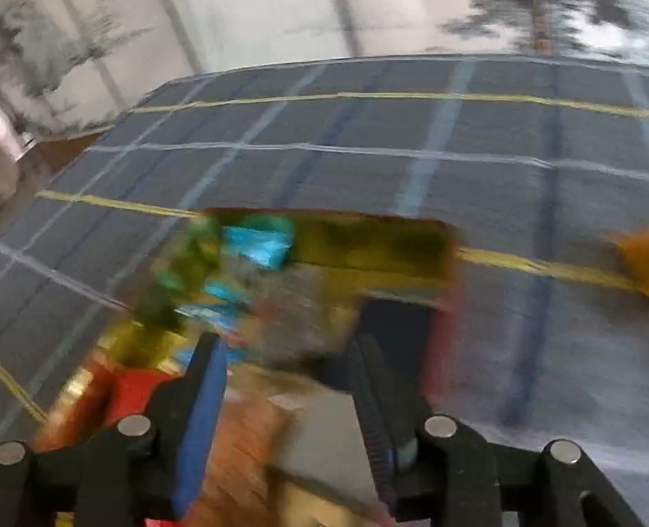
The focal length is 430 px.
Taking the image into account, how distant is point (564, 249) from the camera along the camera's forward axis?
240mm

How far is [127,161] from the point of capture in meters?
0.50

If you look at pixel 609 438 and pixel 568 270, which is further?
pixel 568 270

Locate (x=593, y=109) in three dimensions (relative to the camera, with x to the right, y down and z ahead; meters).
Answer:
(0.265, -0.141, 0.332)

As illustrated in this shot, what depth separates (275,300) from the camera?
237mm

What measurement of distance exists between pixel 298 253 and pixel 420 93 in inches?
10.09

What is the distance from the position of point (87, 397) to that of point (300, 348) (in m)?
0.12

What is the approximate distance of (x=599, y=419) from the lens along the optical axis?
16.6cm

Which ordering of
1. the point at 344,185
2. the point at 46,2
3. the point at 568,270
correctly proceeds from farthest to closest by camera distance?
the point at 46,2 → the point at 344,185 → the point at 568,270

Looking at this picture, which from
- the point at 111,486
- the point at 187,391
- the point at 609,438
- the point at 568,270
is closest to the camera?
the point at 111,486

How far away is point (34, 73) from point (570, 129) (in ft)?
6.62

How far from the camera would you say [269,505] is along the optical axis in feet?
0.55

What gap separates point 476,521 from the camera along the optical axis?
0.06m

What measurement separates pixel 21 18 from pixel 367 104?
66.87 inches

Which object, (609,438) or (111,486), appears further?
(609,438)

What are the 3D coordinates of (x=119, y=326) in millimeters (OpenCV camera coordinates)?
(-118, 38, 226)

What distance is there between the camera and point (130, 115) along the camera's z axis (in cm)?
64.0

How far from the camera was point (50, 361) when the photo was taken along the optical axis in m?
0.28

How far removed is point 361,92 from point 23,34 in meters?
1.71

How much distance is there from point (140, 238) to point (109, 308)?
83 mm

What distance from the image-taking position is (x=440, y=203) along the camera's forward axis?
0.30m

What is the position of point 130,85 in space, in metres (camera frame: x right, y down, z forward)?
(-0.703, -0.647, 1.339)
